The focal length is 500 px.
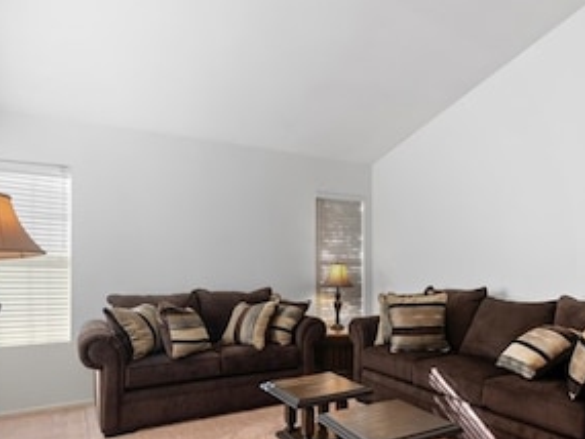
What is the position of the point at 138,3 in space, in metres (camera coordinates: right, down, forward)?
(-0.88, -1.29, 3.33)

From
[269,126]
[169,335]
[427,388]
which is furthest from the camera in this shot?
[269,126]

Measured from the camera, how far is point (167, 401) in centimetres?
380

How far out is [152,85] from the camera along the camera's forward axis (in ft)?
13.9

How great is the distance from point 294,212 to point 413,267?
1452 millimetres

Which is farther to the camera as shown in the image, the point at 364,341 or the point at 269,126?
the point at 269,126

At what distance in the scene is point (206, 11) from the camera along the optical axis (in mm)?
3426

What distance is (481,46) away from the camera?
3.91 meters

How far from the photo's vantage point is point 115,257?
15.8 feet

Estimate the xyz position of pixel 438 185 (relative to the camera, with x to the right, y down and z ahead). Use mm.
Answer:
(1538, -338, 4960)

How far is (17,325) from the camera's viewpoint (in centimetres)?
447

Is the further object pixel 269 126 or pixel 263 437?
pixel 269 126

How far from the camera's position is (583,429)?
7.29ft

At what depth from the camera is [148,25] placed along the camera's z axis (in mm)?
3545

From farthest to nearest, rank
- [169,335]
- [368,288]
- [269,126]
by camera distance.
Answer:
[368,288] → [269,126] → [169,335]

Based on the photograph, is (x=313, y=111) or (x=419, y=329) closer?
(x=419, y=329)

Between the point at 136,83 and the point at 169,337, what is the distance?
199 cm

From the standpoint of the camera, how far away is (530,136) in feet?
12.8

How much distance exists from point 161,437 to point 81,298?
1660 mm

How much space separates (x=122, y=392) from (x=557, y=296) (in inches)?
131

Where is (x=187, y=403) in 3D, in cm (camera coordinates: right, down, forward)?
(-75, 141, 386)

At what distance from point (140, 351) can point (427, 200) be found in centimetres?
306

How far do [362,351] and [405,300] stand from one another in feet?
1.87
